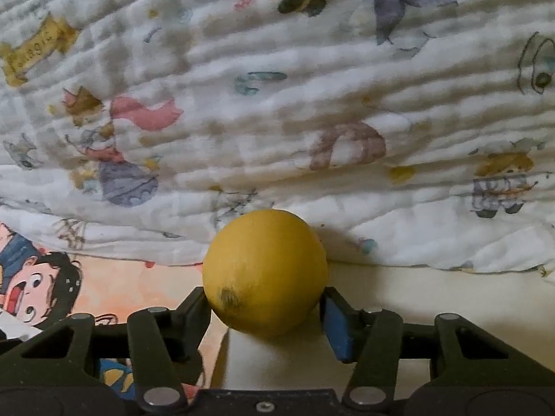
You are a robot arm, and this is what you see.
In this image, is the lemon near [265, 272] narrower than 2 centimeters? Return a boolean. false
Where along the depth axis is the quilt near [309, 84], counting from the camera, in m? Roughly 0.141 meters from the viewpoint.
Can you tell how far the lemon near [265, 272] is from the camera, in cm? Its depth is about 12.0 centimeters.
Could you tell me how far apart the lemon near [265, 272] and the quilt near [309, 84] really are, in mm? Around 79 millimeters, point to point.
